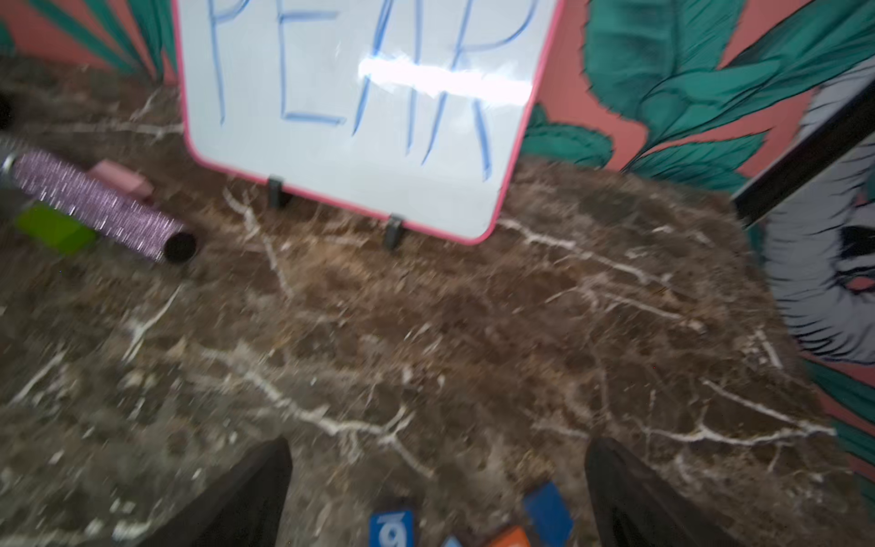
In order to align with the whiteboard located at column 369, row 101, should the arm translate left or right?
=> Left
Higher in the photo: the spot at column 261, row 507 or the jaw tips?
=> The jaw tips
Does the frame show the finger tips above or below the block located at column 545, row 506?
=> Above
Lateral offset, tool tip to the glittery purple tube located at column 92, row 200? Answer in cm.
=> Left by 32 cm
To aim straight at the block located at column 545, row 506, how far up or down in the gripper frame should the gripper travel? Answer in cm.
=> Down by 15 cm
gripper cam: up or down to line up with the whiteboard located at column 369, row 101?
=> Up
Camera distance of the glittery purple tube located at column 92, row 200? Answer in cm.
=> 28 cm
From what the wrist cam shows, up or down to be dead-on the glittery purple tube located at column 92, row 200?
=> Up
